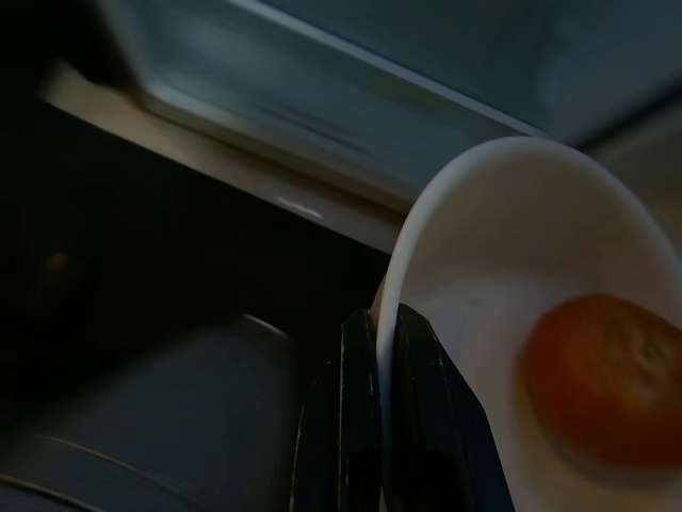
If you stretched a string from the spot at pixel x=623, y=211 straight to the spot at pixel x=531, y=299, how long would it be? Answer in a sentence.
The real-world distance between the spot at pixel x=623, y=211 and the spot at pixel x=531, y=299 is approximately 4.3 centimeters.
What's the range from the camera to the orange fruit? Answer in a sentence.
From the viewpoint of this photo, the orange fruit is 14.6 centimeters away.
